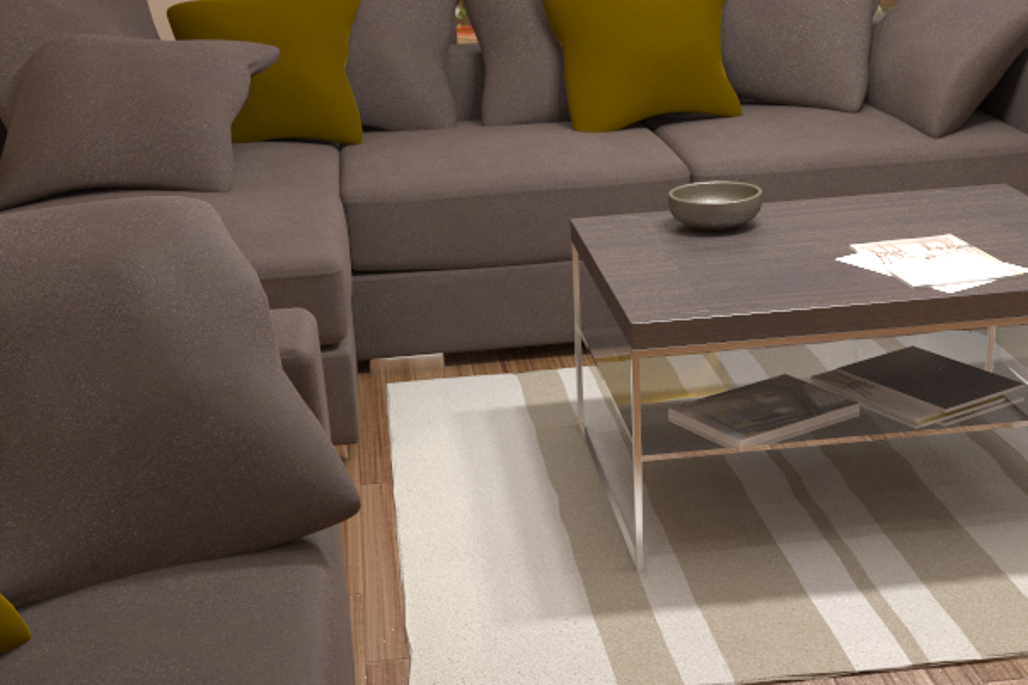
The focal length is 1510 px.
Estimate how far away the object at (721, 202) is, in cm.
359.0
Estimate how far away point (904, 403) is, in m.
3.341
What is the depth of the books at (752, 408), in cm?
328.1
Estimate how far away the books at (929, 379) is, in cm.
336.9
